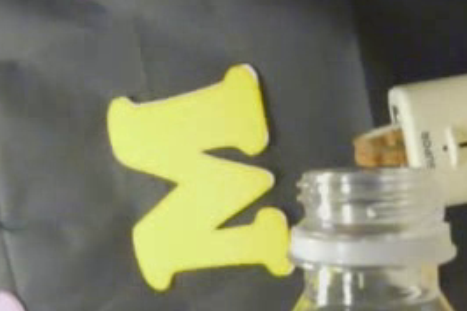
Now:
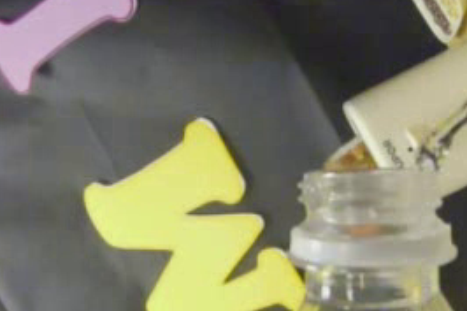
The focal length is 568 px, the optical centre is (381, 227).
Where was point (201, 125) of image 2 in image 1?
[244, 71]
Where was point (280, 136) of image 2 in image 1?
[316, 103]
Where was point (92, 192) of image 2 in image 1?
[118, 106]
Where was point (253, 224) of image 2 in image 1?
[264, 179]
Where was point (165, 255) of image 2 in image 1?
[169, 186]
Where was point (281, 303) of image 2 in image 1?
[267, 264]
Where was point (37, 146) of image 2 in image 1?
[80, 48]
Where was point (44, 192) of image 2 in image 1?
[72, 93]
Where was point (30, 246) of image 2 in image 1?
[40, 141]
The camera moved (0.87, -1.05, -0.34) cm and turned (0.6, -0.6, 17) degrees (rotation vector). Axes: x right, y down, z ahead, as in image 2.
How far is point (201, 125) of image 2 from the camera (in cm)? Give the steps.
Match in image 1: (244, 71)
Lens distortion: too large to triangulate
Depth by eye ≈ 81.6 cm
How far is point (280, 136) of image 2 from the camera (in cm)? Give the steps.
Match in image 1: (316, 103)
Lens distortion: too large to triangulate
Depth by eye ≈ 81.6 cm
